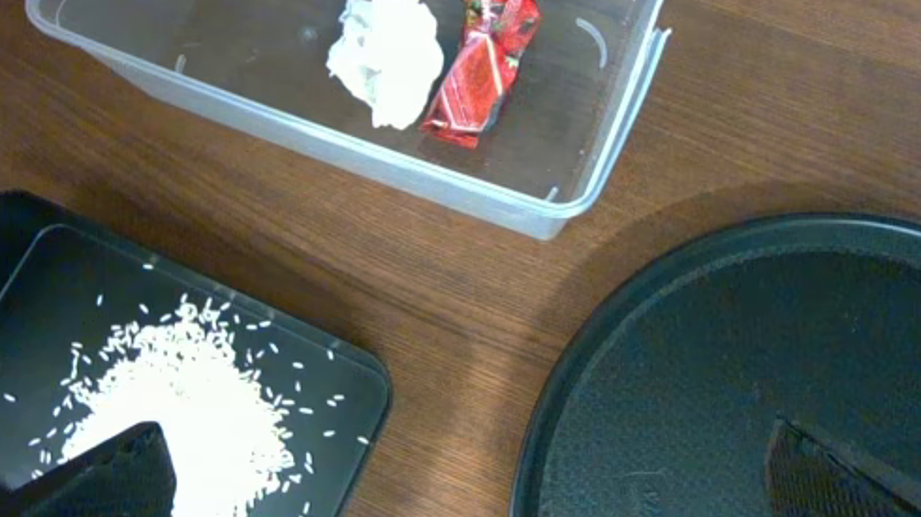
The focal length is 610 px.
The tissue at [386, 53] — how wide is it in reality (mm)?
The estimated width of the tissue at [386, 53] is 69 mm.
Give an estimate of the distance between the red wrapper at [502, 12] and the tissue at [386, 53]. Measure in mm.
A straight line from the red wrapper at [502, 12] to the tissue at [386, 53] would be 79 mm long.
Estimate the distance from the camera to the shallow black tray at [844, 322]. Measure in mm.
The distance between the lens and the shallow black tray at [844, 322] is 352 mm.
How far from the camera would you say the red wrapper at [502, 12] is (mm)?
The red wrapper at [502, 12] is at a depth of 384 mm.
Find the depth of the tissue at [386, 53]. Measure in mm.
Seen from the camera, the tissue at [386, 53] lies at a depth of 368 mm.
